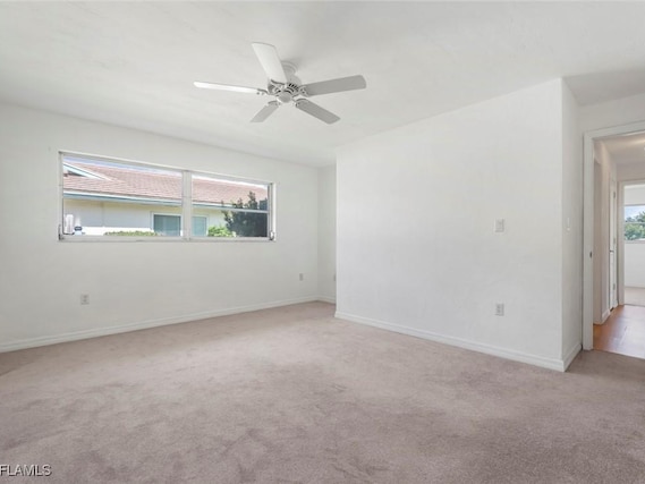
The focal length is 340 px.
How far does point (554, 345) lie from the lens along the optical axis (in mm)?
2869

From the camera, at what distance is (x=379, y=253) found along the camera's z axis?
14.4 ft

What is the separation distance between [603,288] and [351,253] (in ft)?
11.8

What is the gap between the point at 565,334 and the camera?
9.63 ft

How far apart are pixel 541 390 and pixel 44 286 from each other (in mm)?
4917

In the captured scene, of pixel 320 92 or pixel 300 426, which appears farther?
pixel 320 92

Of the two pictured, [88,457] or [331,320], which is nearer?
[88,457]

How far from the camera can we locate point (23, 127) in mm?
3709

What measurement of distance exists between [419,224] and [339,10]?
246 cm

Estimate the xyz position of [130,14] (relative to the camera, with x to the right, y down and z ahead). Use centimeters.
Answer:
(-118, -141, 214)

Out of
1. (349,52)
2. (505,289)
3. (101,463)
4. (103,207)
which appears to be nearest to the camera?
(101,463)

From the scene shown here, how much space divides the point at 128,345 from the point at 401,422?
310cm

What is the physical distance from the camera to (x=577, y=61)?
100.0 inches

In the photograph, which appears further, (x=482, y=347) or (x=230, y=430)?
(x=482, y=347)

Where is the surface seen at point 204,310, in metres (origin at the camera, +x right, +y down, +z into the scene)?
(-1.73, 1.00, 5.04)

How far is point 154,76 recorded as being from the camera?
2.93 m

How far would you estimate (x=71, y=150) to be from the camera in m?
4.00

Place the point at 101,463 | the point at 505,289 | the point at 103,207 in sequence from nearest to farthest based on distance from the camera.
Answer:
the point at 101,463 < the point at 505,289 < the point at 103,207

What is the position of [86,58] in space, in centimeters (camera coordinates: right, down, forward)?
(-180, -141, 266)

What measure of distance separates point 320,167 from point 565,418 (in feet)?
17.5

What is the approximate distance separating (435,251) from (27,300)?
4452mm

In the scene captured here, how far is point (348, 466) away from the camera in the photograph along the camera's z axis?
1697mm

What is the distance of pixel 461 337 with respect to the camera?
11.5ft
